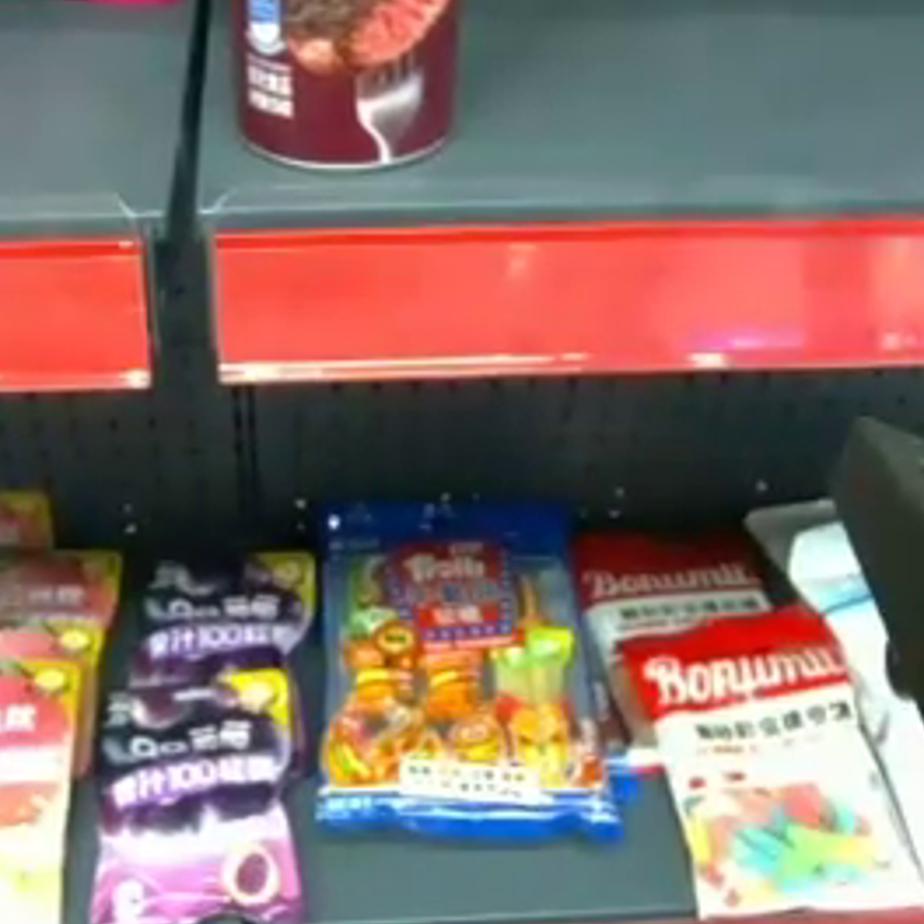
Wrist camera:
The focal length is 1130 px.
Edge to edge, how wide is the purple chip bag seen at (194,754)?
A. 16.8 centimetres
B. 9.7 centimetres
B

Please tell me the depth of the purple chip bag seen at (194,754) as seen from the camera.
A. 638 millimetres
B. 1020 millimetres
A

